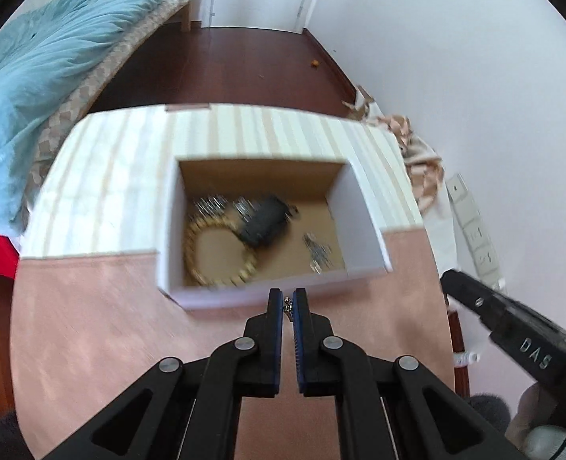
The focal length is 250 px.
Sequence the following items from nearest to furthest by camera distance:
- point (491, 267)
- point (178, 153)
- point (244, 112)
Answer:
point (178, 153), point (244, 112), point (491, 267)

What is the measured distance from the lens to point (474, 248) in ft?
2.032

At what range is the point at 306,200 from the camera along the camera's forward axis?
29.2 centimetres

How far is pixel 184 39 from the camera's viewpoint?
1374mm

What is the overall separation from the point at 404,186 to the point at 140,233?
0.376 m

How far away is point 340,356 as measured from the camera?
6.6 centimetres

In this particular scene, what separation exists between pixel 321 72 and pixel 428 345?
5.558ft

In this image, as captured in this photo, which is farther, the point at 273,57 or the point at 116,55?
the point at 273,57

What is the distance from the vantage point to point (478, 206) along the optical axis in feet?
1.966

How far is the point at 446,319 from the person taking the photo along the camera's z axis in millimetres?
261

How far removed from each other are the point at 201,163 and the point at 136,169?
0.412ft

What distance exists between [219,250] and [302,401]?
0.567ft

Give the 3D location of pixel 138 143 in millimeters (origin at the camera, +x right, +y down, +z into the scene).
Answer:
(-202, -121, 283)

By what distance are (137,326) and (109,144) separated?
0.258 metres

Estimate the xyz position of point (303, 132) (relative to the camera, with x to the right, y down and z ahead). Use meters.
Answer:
(0.032, -0.151, 0.355)

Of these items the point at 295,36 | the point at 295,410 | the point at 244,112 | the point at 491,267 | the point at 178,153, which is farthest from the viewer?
the point at 295,36

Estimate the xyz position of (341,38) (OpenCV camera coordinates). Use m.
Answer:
(0.397, -1.309, 1.247)

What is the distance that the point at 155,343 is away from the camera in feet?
0.613

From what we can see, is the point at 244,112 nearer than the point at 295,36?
Yes

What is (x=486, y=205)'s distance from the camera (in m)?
0.570

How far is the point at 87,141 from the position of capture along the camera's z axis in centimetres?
26.7

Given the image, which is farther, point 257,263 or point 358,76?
point 358,76

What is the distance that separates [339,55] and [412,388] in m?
1.806
